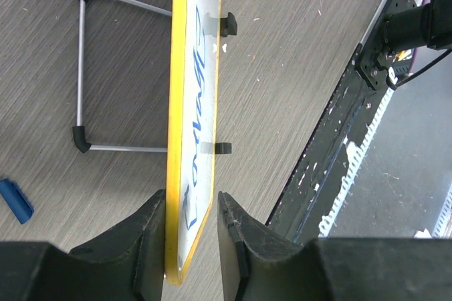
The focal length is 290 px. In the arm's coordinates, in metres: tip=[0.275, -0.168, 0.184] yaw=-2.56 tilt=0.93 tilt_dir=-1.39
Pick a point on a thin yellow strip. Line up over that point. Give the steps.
Thin yellow strip: pixel (170, 223)
Going straight down, the gripper lands at: (189, 195)
Offset right in the image ≈ -0.020 m
Offset up in the image ≈ -0.008 m
Image right, in the arm's axes = (cos(yaw), sin(yaw)) = (cos(-2.56), sin(-2.56)) = (-0.836, -0.549)
Image up, in the arm's axes = (-sin(yaw), cos(yaw)) = (0.549, -0.836)
Move = offset right × image right + offset up × image up = -0.020 × (-0.836, -0.549) + (-0.008) × (0.549, -0.836) = (0.012, 0.018) m
New position = tip + move = (0.275, -0.168) + (0.012, 0.018) = (0.287, -0.150) m
Length of the move = √(0.012² + 0.018²) = 0.022 m
Lined up before moving (within 0.02 m)? 0.022 ≥ 0.02, so no
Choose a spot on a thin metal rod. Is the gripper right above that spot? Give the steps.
Thin metal rod: pixel (79, 97)
Going straight down, the gripper lands at: (189, 195)
Offset right in the image ≈ -0.037 m
Offset up in the image ≈ 0.073 m
Image right, in the arm's axes = (cos(yaw), sin(yaw)) = (cos(-2.56), sin(-2.56)) = (-0.836, -0.549)
Image up, in the arm's axes = (-sin(yaw), cos(yaw)) = (0.549, -0.836)
Move = offset right × image right + offset up × image up = -0.037 × (-0.836, -0.549) + 0.073 × (0.549, -0.836) = (0.071, -0.041) m
New position = tip + move = (0.275, -0.168) + (0.071, -0.041) = (0.346, -0.209) m
Length of the move = √(0.071² + (-0.041)²) = 0.082 m
Lined up (within 0.02 m)? 0.082 ≥ 0.02, so no
